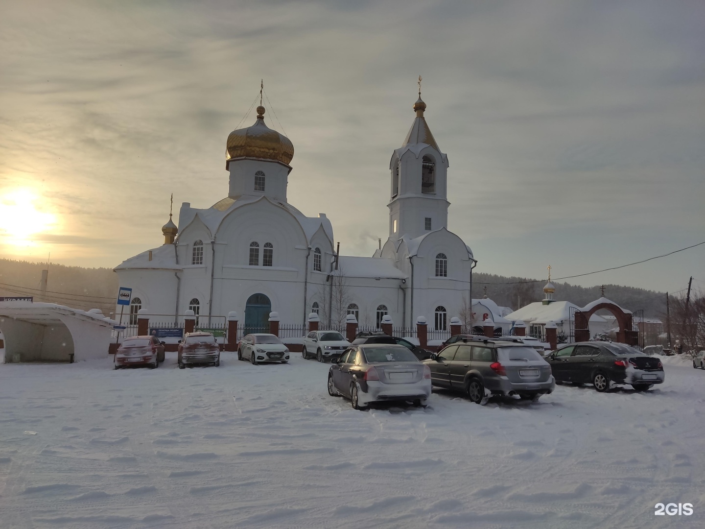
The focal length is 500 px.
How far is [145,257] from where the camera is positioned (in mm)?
31938

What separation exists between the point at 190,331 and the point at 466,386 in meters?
17.4

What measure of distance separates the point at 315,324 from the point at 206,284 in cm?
778

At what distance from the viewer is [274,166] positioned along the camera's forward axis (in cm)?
3572

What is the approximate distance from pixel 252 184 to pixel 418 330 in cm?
1649

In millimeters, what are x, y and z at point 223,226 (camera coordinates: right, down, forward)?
(-7878, -2347, 30297)

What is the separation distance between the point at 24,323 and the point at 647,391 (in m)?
22.3

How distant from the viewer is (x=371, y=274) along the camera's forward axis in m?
35.0

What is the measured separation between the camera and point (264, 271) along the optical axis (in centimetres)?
3052

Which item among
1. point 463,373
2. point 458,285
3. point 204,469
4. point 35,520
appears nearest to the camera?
point 35,520

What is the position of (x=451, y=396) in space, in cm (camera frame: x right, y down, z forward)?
(233, 310, 1166)

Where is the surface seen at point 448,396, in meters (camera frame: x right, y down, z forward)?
(2.24, 3.09, 11.57)

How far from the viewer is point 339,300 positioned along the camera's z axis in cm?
3344

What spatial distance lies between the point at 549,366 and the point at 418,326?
15.8 metres

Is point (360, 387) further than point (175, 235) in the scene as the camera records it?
No

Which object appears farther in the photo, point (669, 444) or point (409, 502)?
point (669, 444)

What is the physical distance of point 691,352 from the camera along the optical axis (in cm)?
2936

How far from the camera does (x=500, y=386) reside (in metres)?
10.2

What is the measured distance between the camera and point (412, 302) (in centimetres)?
3438

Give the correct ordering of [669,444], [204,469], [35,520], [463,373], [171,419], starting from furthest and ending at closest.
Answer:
[463,373] > [171,419] > [669,444] > [204,469] > [35,520]

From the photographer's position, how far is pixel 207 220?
31156 millimetres

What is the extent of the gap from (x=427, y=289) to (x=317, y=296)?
788 cm

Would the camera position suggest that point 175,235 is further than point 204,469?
Yes
